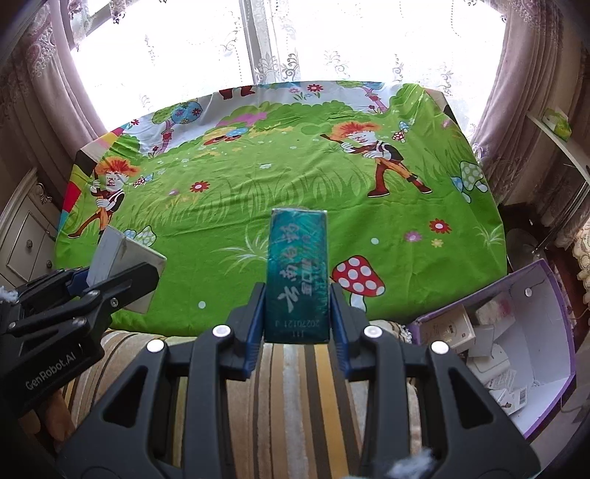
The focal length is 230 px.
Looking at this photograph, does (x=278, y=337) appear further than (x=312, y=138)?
No

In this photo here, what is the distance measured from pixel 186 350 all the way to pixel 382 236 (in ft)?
0.863

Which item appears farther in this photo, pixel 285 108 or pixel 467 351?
pixel 285 108

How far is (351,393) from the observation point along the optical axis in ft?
0.394

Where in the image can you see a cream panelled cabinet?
(26, 240)

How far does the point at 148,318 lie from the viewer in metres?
0.231

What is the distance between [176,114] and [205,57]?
0.215 metres

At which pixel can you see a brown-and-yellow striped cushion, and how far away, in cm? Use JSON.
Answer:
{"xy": [295, 397], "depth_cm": 11.9}

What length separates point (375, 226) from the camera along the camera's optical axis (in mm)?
292

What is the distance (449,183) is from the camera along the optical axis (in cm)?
31.3

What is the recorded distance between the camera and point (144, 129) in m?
0.529

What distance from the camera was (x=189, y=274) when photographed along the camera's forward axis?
0.269 meters

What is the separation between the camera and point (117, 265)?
99mm

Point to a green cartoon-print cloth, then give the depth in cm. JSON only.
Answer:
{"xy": [295, 192], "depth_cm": 34.3}

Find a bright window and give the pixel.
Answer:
(332, 33)

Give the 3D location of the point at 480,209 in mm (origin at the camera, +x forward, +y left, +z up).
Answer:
(280, -296, 33)

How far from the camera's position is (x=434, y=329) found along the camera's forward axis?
0.224 m

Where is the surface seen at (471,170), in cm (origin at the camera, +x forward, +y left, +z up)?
(29.4, -29.5, 9.9)

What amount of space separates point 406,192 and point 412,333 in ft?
0.714

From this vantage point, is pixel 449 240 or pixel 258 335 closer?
pixel 258 335

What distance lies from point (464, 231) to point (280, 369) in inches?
11.86
